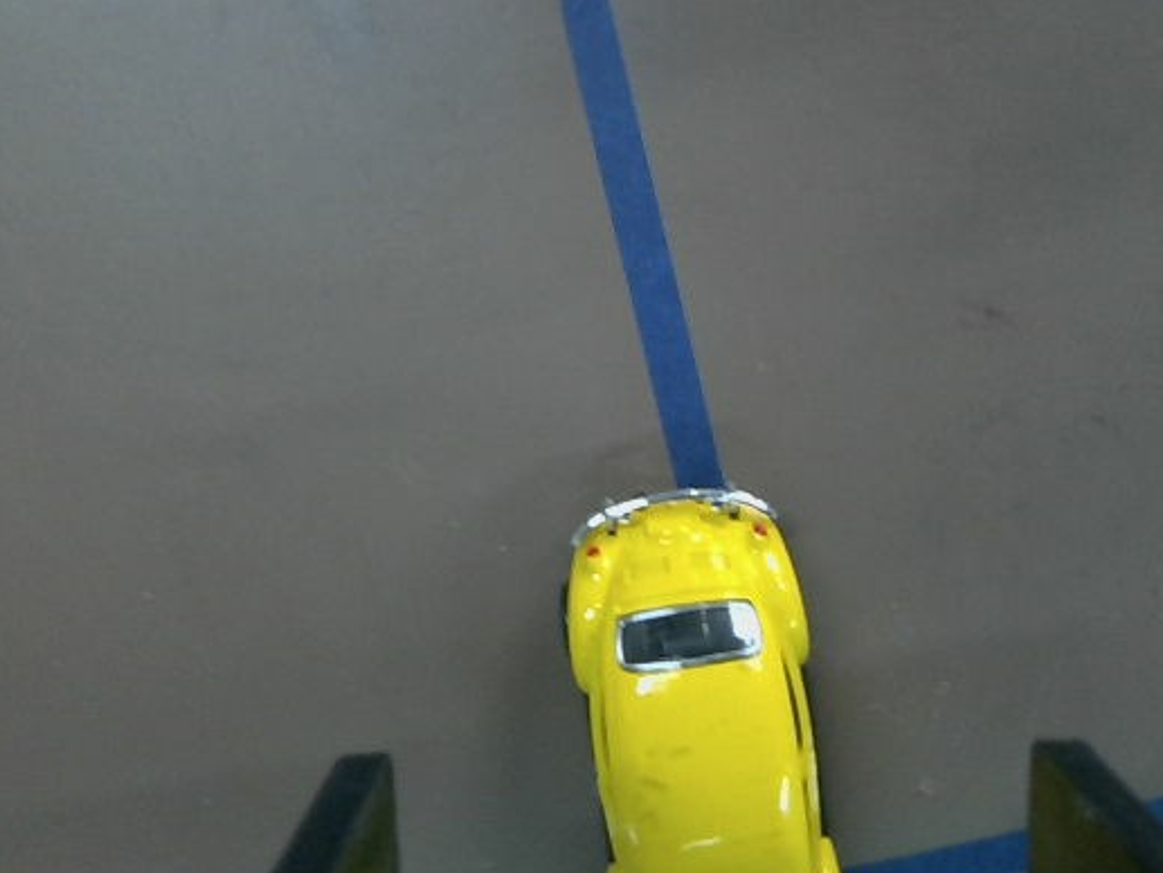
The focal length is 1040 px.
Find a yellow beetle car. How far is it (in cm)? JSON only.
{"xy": [684, 624], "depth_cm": 19.0}
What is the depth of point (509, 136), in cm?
21.7
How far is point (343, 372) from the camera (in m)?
0.221
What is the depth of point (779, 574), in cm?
20.0
